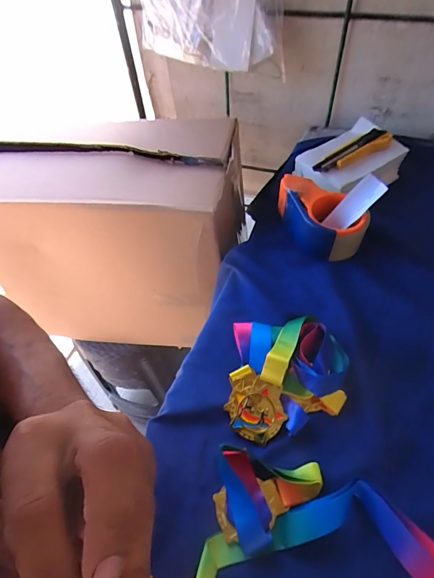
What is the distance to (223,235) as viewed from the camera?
0.607m

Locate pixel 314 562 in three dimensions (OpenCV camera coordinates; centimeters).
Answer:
(8.8, 24.7, 31.8)

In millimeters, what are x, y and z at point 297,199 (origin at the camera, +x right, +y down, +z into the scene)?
(116, -129, 526)

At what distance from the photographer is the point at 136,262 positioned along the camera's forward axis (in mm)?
648

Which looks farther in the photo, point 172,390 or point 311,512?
point 172,390

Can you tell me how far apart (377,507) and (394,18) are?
2.246 feet

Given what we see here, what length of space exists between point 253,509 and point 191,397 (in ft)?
0.435

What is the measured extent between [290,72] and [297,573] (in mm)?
735

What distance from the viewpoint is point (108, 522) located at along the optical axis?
0.134 meters

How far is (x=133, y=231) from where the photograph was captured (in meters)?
0.584

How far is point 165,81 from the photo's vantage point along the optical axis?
31.70 inches

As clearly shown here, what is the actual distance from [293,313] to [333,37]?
0.497 meters

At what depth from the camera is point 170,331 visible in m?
0.810

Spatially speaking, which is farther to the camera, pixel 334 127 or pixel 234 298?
pixel 334 127

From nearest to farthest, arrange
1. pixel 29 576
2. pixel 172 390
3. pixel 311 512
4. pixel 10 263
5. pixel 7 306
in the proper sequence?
pixel 29 576, pixel 311 512, pixel 7 306, pixel 172 390, pixel 10 263

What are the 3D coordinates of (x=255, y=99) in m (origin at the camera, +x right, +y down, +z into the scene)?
(0.080, -0.387, 0.750)

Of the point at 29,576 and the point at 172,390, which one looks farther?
the point at 172,390

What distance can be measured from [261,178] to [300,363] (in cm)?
62.4

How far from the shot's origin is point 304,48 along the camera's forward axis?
2.049 feet

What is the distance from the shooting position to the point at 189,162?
0.604 m

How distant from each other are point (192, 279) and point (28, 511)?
53.0cm

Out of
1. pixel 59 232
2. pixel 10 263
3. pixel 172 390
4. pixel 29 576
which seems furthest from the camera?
pixel 10 263

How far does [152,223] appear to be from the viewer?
1.823 ft
